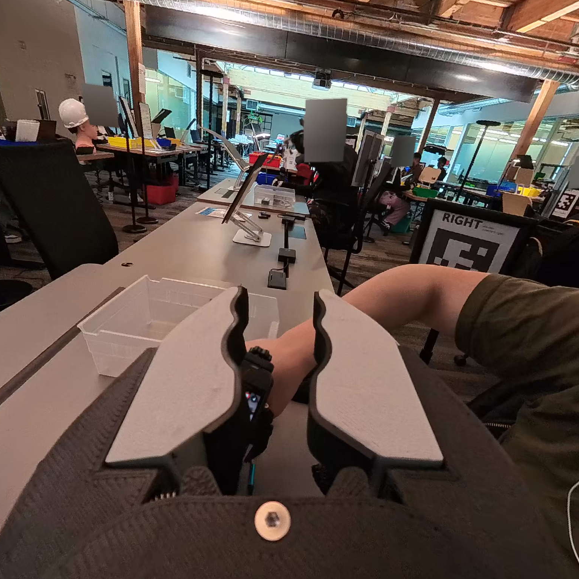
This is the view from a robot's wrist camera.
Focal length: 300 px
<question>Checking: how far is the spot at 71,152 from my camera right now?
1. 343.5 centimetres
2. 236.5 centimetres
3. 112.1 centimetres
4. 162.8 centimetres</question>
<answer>3</answer>
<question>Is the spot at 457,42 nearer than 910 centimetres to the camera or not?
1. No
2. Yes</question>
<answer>2</answer>
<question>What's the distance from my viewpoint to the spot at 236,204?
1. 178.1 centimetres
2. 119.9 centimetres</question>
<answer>2</answer>
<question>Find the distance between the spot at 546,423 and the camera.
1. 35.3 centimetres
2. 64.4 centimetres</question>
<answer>1</answer>
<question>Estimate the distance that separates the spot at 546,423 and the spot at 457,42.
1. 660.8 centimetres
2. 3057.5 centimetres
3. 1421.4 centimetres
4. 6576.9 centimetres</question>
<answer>1</answer>
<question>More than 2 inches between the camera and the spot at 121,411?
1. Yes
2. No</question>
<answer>1</answer>
